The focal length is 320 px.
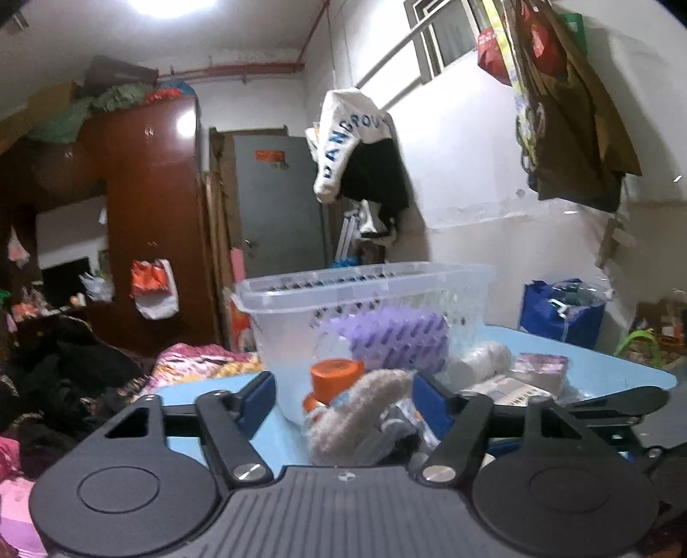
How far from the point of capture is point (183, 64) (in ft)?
7.322

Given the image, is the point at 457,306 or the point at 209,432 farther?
the point at 457,306

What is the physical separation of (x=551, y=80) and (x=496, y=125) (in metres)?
0.447

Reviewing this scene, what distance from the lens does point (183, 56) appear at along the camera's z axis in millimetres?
2205

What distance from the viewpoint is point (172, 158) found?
2.067 meters

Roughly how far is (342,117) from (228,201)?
5.620 feet

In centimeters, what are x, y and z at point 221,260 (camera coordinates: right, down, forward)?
(-105.9, -38.3, 262.6)

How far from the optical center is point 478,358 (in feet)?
0.991

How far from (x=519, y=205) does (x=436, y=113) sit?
60.4cm

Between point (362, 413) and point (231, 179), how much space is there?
292.7 centimetres

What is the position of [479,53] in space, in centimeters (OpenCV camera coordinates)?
(39.8, -73.6, 65.5)

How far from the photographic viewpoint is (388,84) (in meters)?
1.441

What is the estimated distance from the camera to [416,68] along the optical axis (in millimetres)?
1204

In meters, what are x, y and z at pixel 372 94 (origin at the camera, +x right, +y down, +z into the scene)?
(0.174, -1.255, 1.610)

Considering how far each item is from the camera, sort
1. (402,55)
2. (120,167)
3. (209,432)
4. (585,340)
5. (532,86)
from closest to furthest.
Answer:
1. (209,432)
2. (532,86)
3. (585,340)
4. (402,55)
5. (120,167)

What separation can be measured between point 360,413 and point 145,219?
2563 millimetres

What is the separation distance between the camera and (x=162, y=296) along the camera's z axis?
7.083 feet

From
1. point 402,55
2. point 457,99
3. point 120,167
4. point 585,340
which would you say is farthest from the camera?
point 120,167

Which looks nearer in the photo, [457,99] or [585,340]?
[585,340]

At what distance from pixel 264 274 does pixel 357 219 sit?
1179 mm

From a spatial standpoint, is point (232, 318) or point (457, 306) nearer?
point (457, 306)

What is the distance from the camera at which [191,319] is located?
7.554 feet

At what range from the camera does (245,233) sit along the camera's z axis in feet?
8.729
